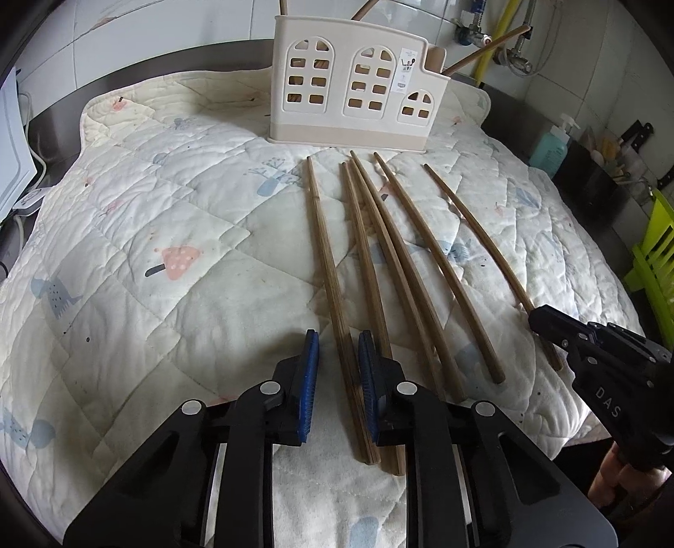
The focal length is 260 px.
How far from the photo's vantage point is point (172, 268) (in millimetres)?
135

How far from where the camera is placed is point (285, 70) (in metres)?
0.188

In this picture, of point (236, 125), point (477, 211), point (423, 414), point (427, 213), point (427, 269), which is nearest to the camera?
point (423, 414)

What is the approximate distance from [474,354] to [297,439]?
0.375 ft

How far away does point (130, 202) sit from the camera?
6.46 inches

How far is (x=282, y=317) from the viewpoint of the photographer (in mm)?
132

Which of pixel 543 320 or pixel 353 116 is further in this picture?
pixel 353 116

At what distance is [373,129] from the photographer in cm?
25.1

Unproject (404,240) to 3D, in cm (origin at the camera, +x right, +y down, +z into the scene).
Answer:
(4.6, -2.2, 18.1)

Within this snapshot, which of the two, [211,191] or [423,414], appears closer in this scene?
[423,414]

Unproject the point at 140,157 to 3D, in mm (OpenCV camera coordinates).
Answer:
(-227, -131, 210)

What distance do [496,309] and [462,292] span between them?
3.1 cm

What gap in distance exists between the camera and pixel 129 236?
143mm

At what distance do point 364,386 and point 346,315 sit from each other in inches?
1.85

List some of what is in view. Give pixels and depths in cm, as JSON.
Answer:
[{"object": "cream utensil caddy", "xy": [353, 84], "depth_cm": 20.7}, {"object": "quilted mat", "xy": [148, 219], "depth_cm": 15.6}]

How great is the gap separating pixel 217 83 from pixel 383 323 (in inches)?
15.35

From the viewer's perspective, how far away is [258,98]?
31.9cm

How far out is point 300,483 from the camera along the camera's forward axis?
8.2cm
